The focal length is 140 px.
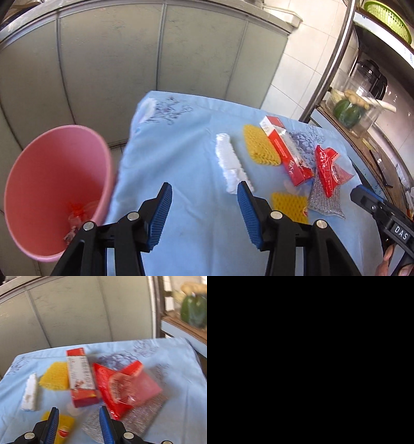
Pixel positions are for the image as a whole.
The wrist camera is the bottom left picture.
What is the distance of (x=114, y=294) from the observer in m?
0.77

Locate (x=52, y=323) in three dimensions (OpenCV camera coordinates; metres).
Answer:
(-0.278, -0.209, 0.699)

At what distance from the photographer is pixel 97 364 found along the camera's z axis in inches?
8.38

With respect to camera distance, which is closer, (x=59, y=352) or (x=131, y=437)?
(x=131, y=437)

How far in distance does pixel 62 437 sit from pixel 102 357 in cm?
18.7

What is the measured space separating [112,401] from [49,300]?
0.66 meters

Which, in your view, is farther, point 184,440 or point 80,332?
point 80,332

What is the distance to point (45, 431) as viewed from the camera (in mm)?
73

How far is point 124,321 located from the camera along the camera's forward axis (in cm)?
89.9

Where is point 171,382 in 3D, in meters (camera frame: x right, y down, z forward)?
(0.126, 0.037, 0.222)

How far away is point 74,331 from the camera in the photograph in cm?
78.2

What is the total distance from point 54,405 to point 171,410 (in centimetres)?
20.2

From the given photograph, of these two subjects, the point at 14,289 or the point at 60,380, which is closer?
the point at 60,380

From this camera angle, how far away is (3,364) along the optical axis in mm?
661

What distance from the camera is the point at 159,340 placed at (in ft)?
1.02

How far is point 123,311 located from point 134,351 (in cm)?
63.9

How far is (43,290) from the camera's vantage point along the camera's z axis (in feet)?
1.94
